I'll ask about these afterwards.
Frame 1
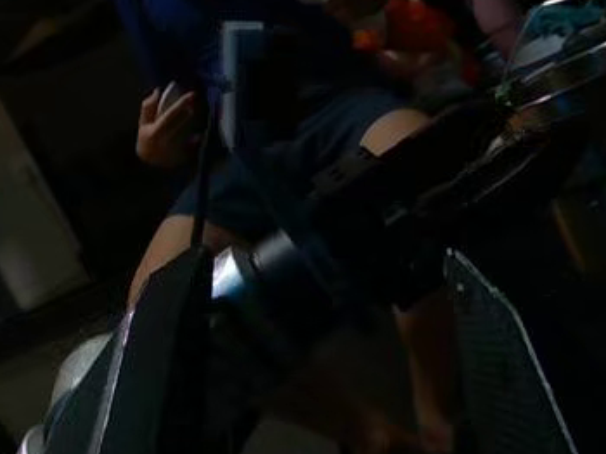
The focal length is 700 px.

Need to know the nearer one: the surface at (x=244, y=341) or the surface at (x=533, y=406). Comparing the surface at (x=244, y=341) and the surface at (x=533, y=406), the smaller distance from the camera belongs to the surface at (x=533, y=406).
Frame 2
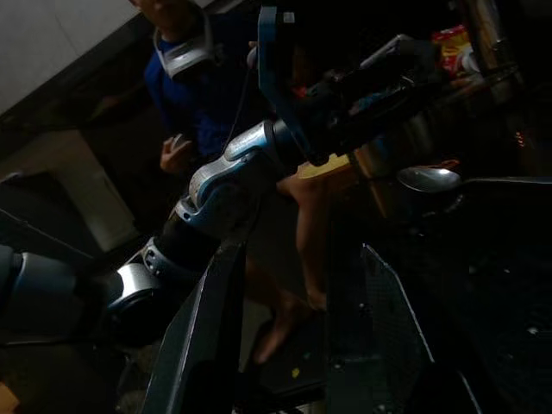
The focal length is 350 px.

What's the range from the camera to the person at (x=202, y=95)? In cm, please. The camera is separated from the person at (x=202, y=95) by 103.4 cm.
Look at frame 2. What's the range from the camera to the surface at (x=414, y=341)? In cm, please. The surface at (x=414, y=341) sits 7.1 cm from the camera.
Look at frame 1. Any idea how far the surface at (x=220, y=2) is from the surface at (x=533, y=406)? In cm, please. The distance of the surface at (x=220, y=2) from the surface at (x=533, y=406) is about 107.9 cm.
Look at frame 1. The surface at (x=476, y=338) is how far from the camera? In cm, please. In camera coordinates, the surface at (x=476, y=338) has a depth of 10.0 cm.
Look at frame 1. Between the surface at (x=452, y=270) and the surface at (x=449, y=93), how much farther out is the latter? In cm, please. The camera's distance to the surface at (x=449, y=93) is greater than its distance to the surface at (x=452, y=270) by 107.8 cm.
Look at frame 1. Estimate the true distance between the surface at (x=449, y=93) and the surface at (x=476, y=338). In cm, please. The 3D distance between the surface at (x=449, y=93) and the surface at (x=476, y=338) comes to 114.2 cm.
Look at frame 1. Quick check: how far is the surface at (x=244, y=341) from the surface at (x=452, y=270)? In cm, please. Straight-line distance, the surface at (x=244, y=341) to the surface at (x=452, y=270): 16.4 cm.
